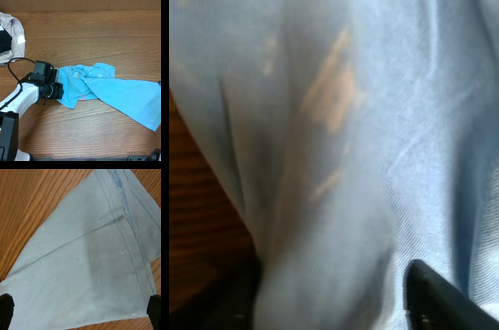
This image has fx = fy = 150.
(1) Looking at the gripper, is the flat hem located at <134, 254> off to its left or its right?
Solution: right
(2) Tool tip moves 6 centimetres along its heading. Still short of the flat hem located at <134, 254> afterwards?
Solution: yes
